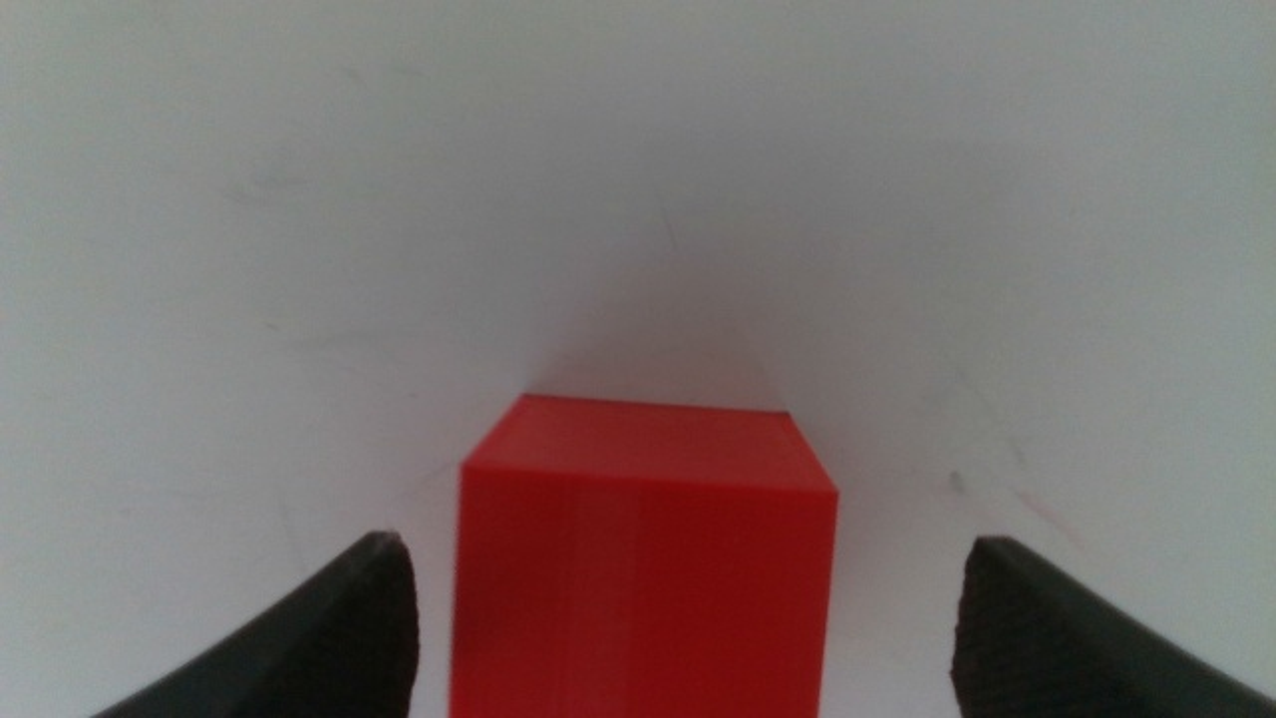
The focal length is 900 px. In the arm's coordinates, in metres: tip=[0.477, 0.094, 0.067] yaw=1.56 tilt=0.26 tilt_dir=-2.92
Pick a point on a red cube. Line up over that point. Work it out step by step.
Red cube: pixel (642, 559)
Where the gripper would land: (688, 599)
Offset right in the picture ~ -0.006 m
Offset up in the picture ~ 0.005 m
Picture right, in the arm's axes = (cos(yaw), sin(yaw)) = (cos(1.56), sin(1.56)) = (0.011, 1.000)
Picture up, in the arm's axes = (-sin(yaw), cos(yaw)) = (-1.000, 0.011)
Move = offset right * picture right + offset up * picture up = -0.006 * (0.011, 1.000) + 0.005 * (-1.000, 0.011) = (-0.005, -0.006) m
Goal = tip + move = (0.477, 0.094) + (-0.005, -0.006) = (0.472, 0.088) m
Length of the move = sqrt((-0.005)**2 + (-0.006)**2) = 0.008 m
Lined up before moving (within 0.02 m)? 0.008 < 0.02, so yes
